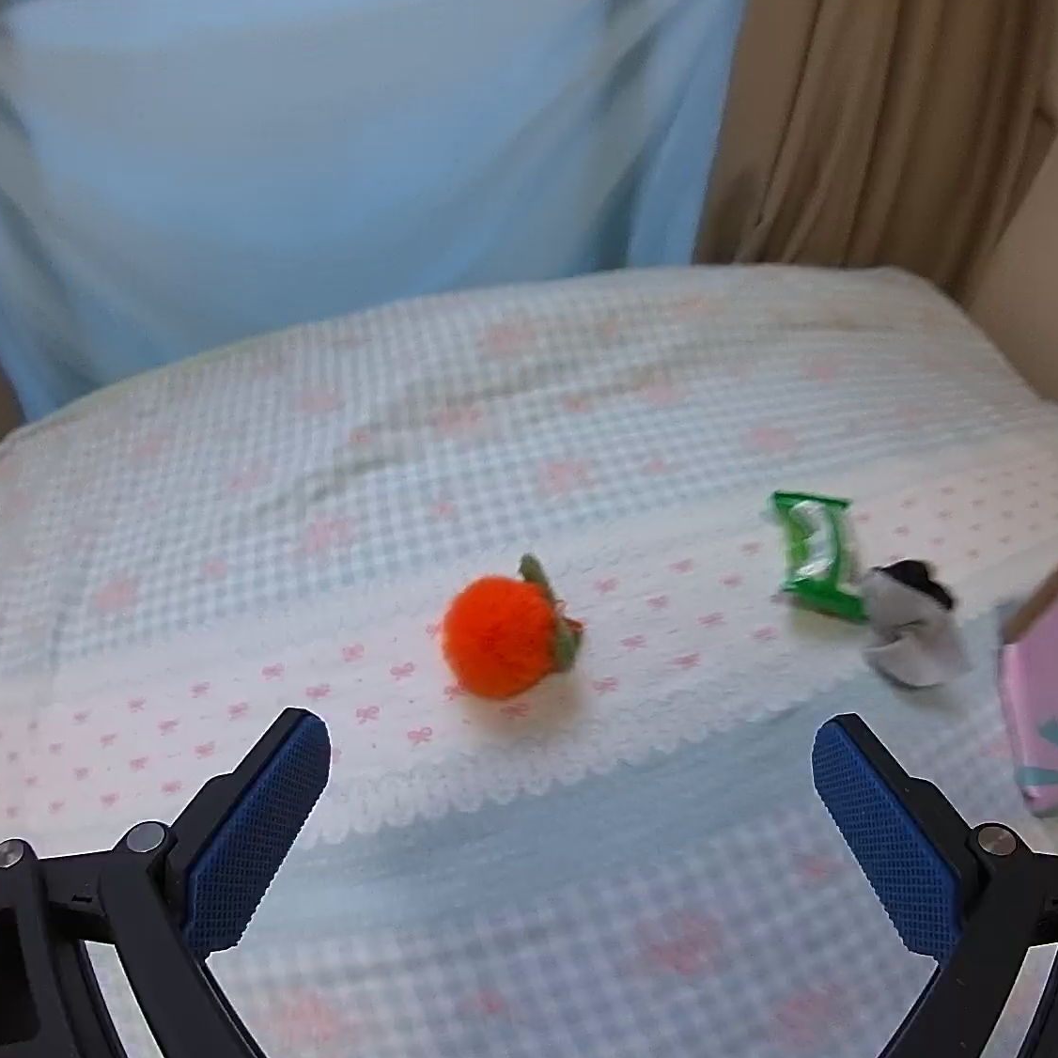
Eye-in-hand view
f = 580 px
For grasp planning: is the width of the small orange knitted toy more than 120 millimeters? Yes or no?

no

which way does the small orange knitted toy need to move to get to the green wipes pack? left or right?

right

